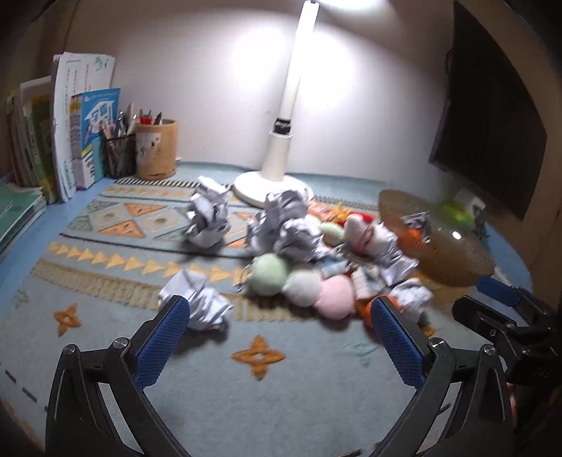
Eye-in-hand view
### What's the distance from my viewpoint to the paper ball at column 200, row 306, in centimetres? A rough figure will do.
15 centimetres.

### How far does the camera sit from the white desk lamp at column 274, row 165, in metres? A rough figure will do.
0.42 metres.

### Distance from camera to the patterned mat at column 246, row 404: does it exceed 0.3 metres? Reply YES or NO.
NO.

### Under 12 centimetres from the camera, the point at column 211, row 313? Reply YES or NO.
NO.

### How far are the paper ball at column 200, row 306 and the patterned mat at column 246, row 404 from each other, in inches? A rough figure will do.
3 inches.

